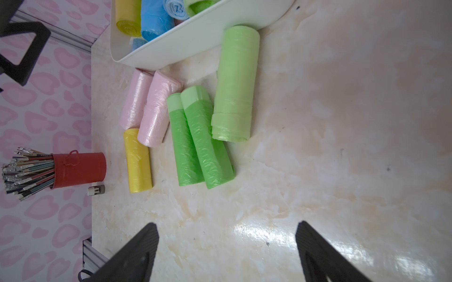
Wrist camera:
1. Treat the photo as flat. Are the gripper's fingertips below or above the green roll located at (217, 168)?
The gripper's fingertips appear below the green roll located at (217, 168) in the photo.
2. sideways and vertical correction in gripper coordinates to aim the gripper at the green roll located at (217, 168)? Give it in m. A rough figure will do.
Move 0.01 m to the left and 0.04 m down.
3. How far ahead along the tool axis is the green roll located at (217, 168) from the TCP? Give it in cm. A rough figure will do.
Roughly 12 cm.
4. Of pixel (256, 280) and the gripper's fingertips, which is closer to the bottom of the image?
Pixel (256, 280) is nearer the bottom of the image than the gripper's fingertips.
